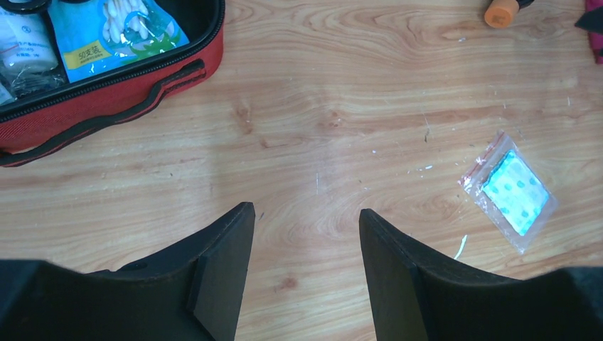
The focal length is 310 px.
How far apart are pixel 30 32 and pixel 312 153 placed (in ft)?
0.772

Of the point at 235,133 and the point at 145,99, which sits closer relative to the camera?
the point at 145,99

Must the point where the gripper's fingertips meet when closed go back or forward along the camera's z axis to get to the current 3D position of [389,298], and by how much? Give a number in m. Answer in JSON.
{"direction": "back", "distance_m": 0.057}

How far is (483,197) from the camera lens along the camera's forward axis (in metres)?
0.364

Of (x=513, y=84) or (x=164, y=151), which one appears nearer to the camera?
(x=164, y=151)

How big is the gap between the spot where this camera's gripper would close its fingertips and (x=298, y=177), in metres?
0.158

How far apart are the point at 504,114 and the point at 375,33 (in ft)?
0.628

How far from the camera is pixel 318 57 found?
0.306 metres

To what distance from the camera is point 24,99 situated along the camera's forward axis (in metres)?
0.173

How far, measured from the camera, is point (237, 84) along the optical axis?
28.7cm

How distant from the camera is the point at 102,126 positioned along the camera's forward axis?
221mm

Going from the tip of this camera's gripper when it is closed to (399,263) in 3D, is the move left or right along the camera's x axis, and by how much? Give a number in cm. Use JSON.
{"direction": "right", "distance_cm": 2.6}

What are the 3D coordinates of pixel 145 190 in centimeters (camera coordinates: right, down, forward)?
(-14.3, 1.4, 27.1)

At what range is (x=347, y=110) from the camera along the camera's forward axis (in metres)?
0.316

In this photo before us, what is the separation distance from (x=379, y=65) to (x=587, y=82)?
0.999 feet

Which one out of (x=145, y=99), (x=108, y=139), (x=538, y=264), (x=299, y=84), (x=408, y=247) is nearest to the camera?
(x=408, y=247)

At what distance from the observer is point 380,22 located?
0.321 m

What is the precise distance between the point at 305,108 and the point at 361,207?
0.389 feet

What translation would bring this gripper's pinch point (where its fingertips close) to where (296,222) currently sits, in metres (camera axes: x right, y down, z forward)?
(-0.009, 0.030, 0.159)

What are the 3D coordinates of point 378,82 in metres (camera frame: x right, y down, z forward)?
(0.076, -0.096, 0.324)

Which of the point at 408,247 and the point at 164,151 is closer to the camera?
the point at 408,247

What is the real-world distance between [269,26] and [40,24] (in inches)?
6.96

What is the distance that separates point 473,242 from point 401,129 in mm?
167

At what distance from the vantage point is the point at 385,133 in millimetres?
329

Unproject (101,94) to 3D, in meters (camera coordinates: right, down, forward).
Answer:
(-0.130, -0.050, 0.192)

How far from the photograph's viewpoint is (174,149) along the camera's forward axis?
276 mm

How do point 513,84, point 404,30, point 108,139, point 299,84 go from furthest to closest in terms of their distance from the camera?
point 513,84 > point 404,30 > point 299,84 > point 108,139
